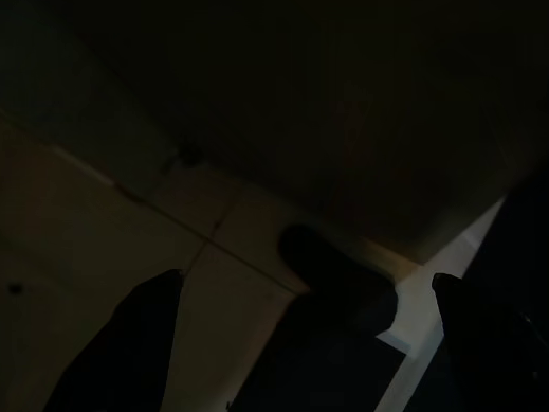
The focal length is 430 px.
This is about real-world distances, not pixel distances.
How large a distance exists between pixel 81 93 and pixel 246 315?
39.6cm

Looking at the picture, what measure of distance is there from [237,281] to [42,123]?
0.356 meters

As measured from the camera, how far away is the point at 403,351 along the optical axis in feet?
2.057

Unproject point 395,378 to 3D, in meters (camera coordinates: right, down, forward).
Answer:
(0.176, 0.251, 0.618)

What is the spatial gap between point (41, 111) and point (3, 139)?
43.9 centimetres

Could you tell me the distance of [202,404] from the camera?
2.155ft

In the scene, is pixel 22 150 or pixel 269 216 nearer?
pixel 269 216

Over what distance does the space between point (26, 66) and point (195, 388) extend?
1.635ft

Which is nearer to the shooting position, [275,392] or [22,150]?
[275,392]

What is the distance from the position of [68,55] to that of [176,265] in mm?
351

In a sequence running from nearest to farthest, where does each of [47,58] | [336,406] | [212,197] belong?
[47,58]
[336,406]
[212,197]

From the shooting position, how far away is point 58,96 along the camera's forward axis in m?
0.546

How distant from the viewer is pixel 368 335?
0.640m

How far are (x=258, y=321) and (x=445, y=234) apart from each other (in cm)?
32.9

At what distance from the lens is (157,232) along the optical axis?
2.451 feet

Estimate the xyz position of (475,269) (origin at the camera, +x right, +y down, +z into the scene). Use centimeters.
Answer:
(30.4, 9.6, 64.5)

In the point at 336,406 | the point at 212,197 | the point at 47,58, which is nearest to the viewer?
the point at 47,58

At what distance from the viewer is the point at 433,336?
2.057ft

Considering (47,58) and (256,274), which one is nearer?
(47,58)

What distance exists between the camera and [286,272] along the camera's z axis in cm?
68.9

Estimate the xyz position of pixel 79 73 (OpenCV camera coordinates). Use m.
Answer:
(-0.246, -0.167, 0.552)

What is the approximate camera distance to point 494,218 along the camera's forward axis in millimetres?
662

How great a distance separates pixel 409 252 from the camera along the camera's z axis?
2.019 feet
